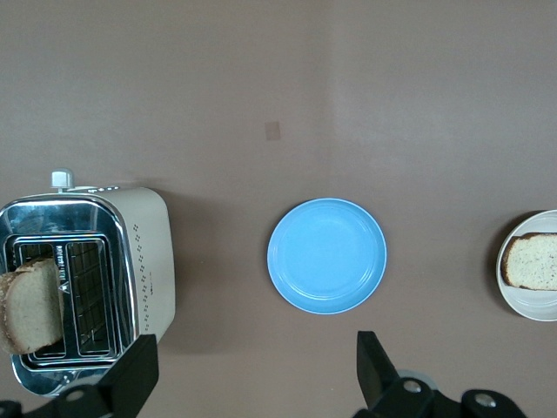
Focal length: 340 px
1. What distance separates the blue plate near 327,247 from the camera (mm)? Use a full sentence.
The blue plate near 327,247 sits 572 mm from the camera.
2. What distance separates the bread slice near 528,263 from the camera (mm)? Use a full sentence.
The bread slice near 528,263 sits 568 mm from the camera.
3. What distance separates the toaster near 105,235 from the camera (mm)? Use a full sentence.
The toaster near 105,235 sits 383 mm from the camera.
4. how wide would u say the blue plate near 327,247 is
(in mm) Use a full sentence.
The real-world width of the blue plate near 327,247 is close to 198 mm.
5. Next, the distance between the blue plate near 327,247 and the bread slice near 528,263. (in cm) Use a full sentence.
The actual distance between the blue plate near 327,247 and the bread slice near 528,263 is close to 34.3 cm.
